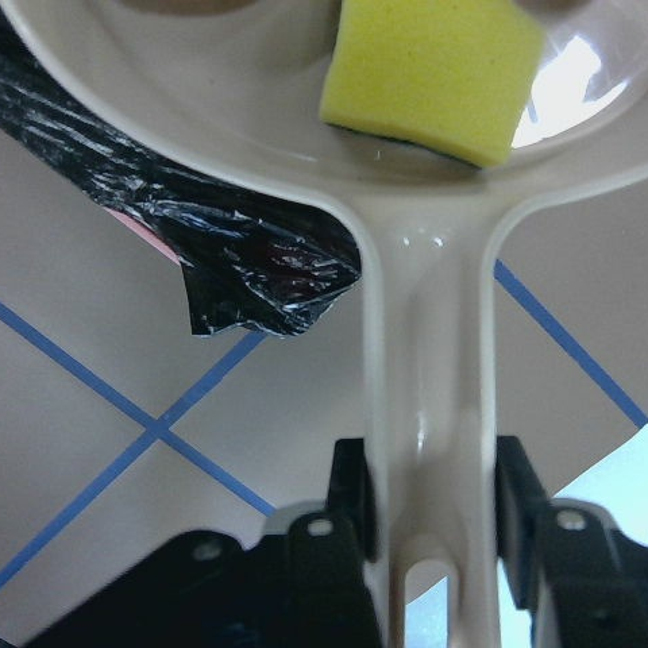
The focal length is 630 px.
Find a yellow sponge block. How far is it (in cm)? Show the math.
Position in the image: (435, 74)
Edge pixels: (337, 43), (528, 91)
Span in the image = √((528 − 337)² + (91 − 43)²) = 197 px
Actual span ≈ 5.5 cm
Depth = focal length × actual span / span in the image = 630 × 5.5 / 197 = 17.6 cm
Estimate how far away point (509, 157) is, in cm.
19.1
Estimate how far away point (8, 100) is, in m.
0.24
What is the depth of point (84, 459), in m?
0.43
